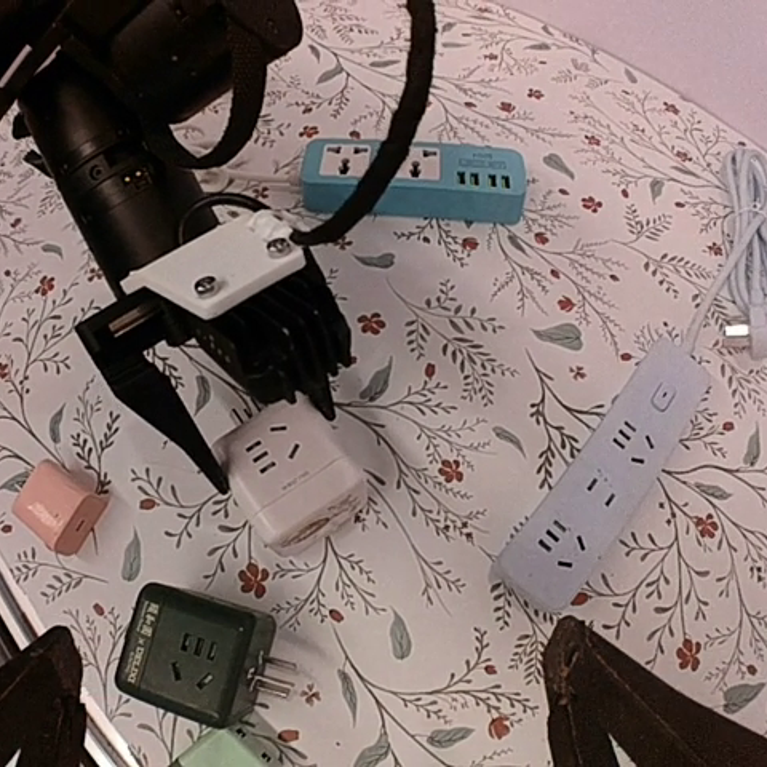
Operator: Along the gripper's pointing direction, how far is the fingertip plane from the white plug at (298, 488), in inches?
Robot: 5.4in
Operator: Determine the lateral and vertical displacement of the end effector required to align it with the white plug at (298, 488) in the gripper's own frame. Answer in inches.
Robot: 0.2in to the left; 2.3in down
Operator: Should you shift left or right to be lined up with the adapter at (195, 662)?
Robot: left
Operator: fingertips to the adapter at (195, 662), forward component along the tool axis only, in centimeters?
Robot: 7.9cm
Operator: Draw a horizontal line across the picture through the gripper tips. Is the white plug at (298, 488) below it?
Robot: no
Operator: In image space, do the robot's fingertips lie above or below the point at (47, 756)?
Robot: above
